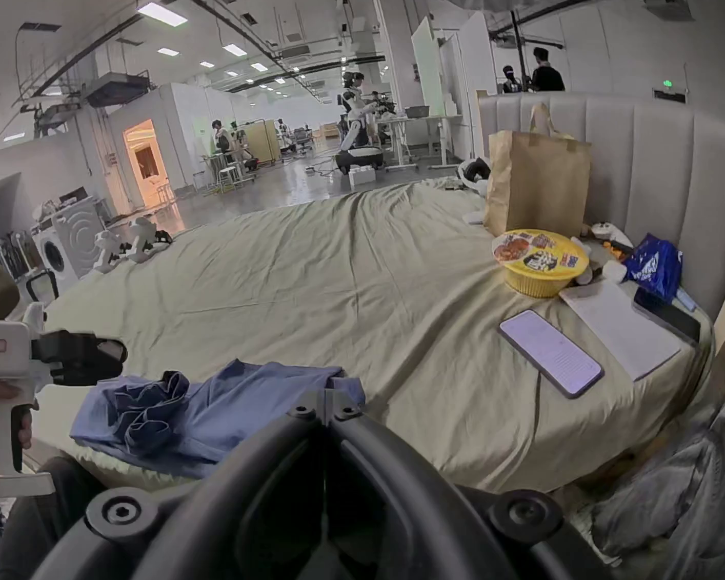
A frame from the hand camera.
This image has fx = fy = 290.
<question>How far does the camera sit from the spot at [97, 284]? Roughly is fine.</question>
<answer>802 mm</answer>
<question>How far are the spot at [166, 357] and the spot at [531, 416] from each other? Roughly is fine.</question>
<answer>560 mm</answer>
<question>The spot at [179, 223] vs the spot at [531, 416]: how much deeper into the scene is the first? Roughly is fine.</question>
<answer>3402 mm</answer>
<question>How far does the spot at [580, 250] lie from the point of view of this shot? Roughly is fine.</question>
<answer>448 mm</answer>
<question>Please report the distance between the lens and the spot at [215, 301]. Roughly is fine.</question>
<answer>579 mm</answer>
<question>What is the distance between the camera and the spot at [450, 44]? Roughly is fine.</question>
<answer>2769 mm</answer>
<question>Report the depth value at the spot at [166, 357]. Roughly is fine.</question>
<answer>433 mm</answer>
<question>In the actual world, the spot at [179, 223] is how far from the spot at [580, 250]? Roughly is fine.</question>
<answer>4582 mm</answer>
